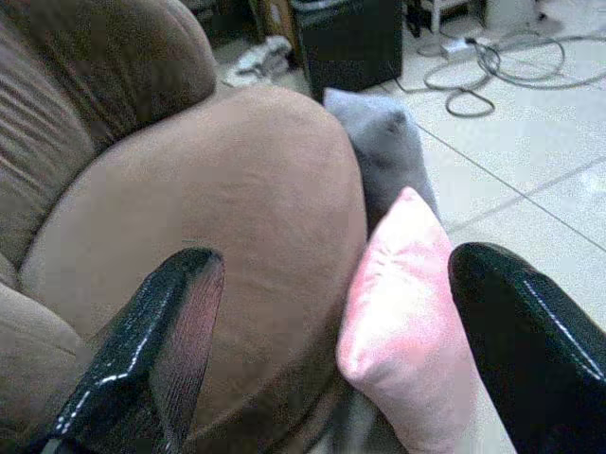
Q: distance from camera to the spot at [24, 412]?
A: The camera is 32.9cm from the spot at [24, 412].
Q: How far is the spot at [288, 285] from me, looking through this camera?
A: Depth: 44.5cm.
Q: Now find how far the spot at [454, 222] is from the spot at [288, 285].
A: Around 64.1cm.
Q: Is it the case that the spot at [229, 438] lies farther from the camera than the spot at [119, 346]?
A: Yes.
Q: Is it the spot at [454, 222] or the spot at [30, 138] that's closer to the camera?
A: The spot at [30, 138] is nearer the lens.
